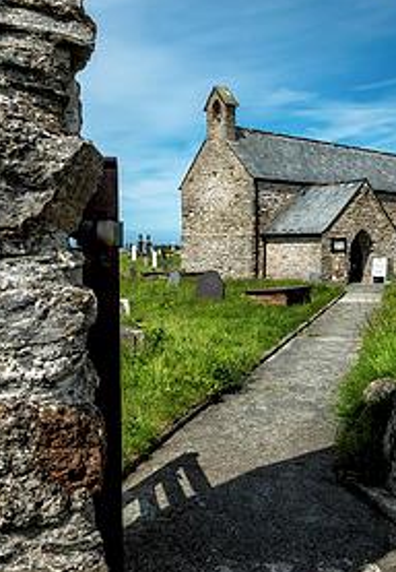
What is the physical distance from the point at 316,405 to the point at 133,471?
258cm

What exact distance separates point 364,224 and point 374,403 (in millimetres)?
18909

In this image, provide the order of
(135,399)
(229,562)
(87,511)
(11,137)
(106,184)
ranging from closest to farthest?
(11,137) < (87,511) < (106,184) < (229,562) < (135,399)

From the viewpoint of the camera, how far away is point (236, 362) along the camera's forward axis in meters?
8.22

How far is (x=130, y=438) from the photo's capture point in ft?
18.1

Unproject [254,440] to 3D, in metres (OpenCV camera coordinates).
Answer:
(0.58, 1.44, 5.74)

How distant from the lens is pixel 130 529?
4084mm

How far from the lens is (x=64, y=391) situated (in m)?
1.30

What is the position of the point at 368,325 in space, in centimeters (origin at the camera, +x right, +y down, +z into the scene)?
(369, 74, 1192)

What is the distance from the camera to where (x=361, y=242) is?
77.4 feet

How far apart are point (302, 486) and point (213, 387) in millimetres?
2694

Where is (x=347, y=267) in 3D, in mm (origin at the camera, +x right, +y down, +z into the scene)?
(6231, -930, 22553)

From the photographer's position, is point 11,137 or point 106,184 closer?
point 11,137

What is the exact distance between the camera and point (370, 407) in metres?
5.37

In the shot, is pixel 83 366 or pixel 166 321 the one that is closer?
pixel 83 366

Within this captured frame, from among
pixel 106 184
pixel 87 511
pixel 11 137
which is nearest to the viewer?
pixel 11 137

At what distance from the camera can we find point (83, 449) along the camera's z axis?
1.34m

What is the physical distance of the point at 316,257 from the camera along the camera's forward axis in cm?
2200

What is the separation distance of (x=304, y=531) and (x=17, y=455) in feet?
10.3

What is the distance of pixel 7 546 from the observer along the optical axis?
1302 mm

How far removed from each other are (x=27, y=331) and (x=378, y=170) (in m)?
30.8

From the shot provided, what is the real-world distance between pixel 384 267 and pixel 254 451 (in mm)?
19110

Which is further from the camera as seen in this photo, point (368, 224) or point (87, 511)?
point (368, 224)
